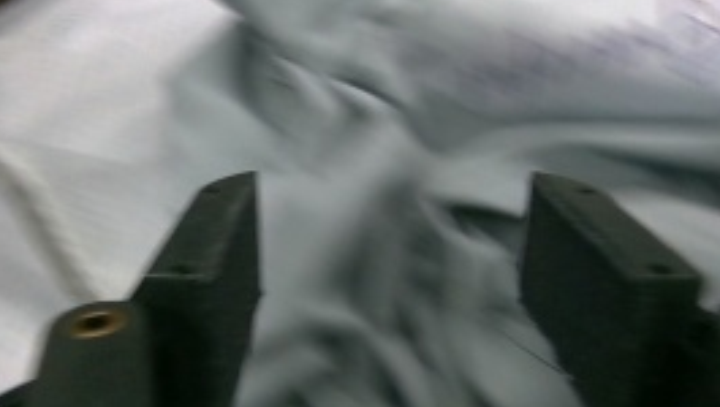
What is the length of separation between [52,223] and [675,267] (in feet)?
0.676

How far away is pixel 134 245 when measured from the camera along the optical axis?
0.220 meters

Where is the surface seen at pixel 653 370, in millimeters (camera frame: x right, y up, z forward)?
(36, -20, 74)

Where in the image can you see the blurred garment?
(528, 85)

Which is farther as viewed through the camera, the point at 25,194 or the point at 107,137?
the point at 107,137

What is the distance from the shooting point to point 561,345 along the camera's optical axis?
0.297ft

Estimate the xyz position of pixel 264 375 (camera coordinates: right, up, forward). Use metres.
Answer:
(-0.028, -0.050, 0.173)

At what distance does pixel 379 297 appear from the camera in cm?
18.9

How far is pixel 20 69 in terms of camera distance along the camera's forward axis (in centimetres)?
28.0

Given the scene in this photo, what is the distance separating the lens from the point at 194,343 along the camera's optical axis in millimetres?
71

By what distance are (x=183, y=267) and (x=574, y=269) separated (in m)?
0.054

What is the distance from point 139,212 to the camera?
23.0 centimetres

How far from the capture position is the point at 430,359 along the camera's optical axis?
181 millimetres

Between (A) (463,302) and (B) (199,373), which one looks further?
(A) (463,302)

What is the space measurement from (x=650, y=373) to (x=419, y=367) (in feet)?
0.363

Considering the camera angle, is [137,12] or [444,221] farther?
[137,12]

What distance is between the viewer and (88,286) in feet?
0.671
